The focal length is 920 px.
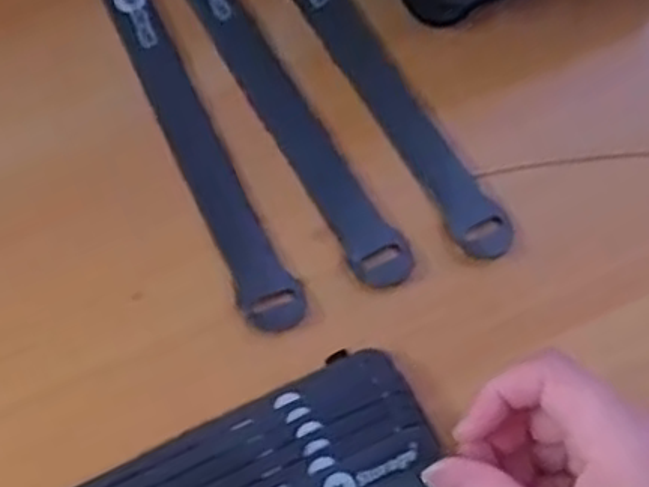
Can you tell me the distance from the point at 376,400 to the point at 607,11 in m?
0.218

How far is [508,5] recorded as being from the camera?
0.445m

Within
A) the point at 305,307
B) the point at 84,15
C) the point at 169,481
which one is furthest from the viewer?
the point at 84,15

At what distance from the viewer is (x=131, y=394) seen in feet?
1.156

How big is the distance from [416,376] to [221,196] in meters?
0.110

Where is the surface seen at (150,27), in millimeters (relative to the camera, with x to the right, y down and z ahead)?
(-78, -94, 418)

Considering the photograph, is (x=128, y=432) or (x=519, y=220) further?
(x=519, y=220)

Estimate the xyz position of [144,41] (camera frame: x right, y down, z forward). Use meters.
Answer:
(-0.080, -0.088, 0.416)

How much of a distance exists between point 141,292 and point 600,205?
0.196 metres

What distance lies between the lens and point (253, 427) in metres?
0.350

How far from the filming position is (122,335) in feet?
1.189

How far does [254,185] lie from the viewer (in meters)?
0.396

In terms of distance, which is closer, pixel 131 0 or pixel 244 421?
pixel 244 421

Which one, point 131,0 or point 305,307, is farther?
point 131,0

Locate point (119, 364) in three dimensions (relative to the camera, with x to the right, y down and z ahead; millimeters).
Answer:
(-81, 48, 358)

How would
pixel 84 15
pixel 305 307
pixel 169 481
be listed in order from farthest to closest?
pixel 84 15 > pixel 305 307 > pixel 169 481

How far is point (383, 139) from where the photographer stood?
41.3 centimetres

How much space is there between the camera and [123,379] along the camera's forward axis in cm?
35.5

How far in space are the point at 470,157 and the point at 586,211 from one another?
2.07 inches

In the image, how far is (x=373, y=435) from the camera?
355 mm

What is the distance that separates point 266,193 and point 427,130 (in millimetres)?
76

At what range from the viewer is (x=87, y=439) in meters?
0.344

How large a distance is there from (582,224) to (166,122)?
0.180m
